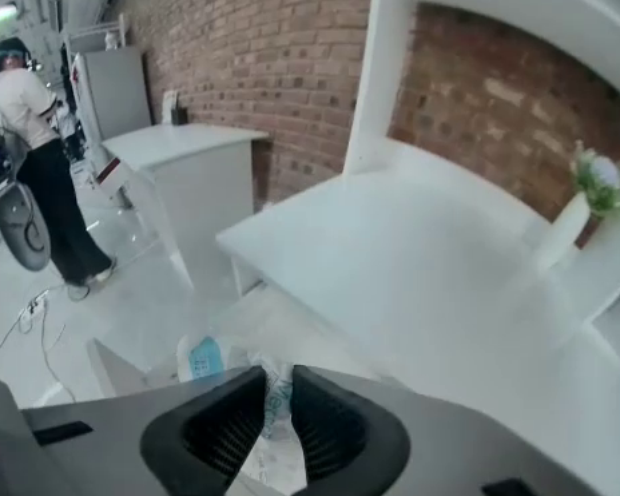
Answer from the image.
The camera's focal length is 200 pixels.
What's the camera's distance to point <211, 185>?

77.0 centimeters

How far off is point <346, 298> from whoever took this picture?

22.2 centimeters

Determine the distance from point <227, 122> to point <406, 254>.

115.6 centimeters

